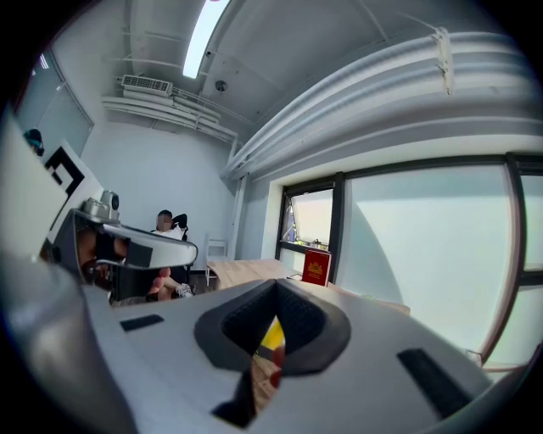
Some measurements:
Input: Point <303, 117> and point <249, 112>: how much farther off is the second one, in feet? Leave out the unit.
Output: 3.7
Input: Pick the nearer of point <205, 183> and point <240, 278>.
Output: point <240, 278>
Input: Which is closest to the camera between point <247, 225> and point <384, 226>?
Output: point <384, 226>
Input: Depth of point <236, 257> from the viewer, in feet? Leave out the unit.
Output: 7.5
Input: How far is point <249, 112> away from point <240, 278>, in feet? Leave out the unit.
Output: 9.0
